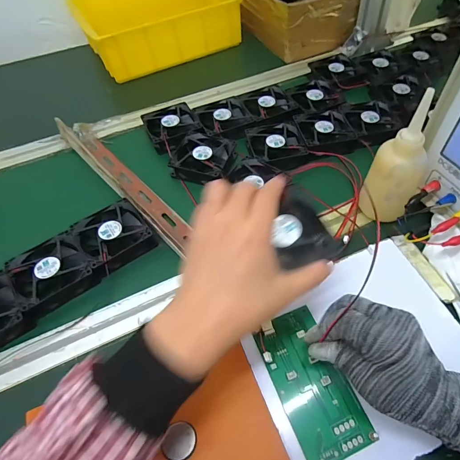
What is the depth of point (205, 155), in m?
0.482
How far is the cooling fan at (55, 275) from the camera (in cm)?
39.5
